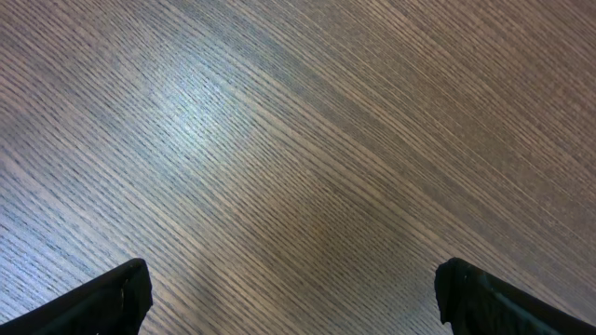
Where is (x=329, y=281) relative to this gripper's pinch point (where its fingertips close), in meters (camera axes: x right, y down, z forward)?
(0.016, 0.023, 0.057)

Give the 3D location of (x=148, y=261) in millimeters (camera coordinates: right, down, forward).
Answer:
(-72, 44, 143)

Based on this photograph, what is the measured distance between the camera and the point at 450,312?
0.312ft

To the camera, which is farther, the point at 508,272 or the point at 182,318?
the point at 508,272

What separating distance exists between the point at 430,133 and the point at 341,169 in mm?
54

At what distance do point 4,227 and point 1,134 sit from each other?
1.69 inches

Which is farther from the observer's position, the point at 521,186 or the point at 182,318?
the point at 521,186

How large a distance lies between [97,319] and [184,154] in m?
0.09

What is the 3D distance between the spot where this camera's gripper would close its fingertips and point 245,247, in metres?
0.06

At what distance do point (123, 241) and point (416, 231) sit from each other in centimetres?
14.6

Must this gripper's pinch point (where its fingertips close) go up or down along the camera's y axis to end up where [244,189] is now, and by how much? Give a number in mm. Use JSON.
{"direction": "up", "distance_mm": 23}

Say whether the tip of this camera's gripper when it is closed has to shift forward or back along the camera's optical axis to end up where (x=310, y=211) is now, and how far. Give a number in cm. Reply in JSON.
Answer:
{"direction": "forward", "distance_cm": 5.8}

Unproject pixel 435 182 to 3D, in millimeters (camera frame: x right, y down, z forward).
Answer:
(73, 8, 162)

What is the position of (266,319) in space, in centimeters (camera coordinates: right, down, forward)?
(-1.6, 7.4, 14.8)

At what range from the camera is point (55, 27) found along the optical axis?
0.477ft

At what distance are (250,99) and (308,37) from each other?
0.148 ft

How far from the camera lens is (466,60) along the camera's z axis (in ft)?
0.55

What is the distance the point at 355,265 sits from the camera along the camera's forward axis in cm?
15.4

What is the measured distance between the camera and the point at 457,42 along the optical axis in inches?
6.65

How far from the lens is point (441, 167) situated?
0.16 m

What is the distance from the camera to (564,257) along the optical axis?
168 mm

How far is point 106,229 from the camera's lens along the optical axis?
142 mm

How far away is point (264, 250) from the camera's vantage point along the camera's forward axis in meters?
0.15

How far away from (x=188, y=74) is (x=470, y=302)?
14.9cm
